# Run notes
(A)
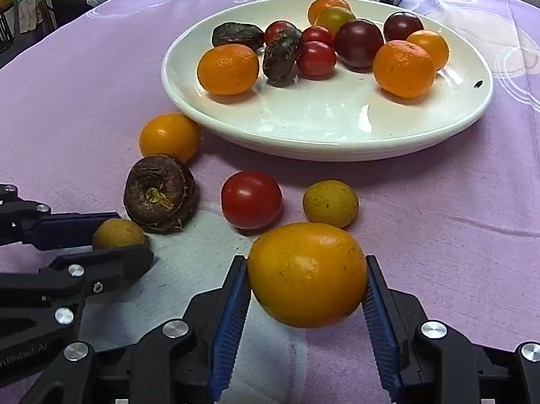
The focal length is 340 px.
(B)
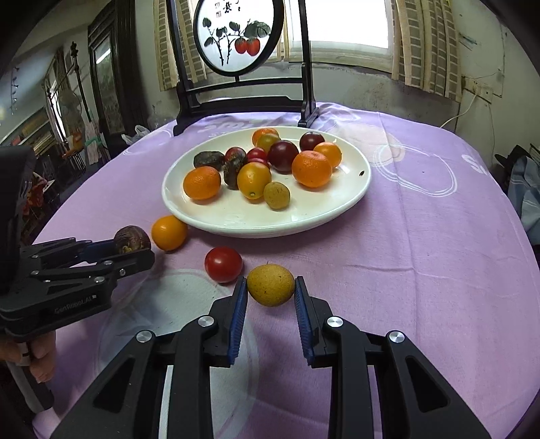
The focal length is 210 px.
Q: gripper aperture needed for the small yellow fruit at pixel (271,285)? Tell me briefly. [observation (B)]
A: The small yellow fruit at pixel (271,285): about 0.027 m.
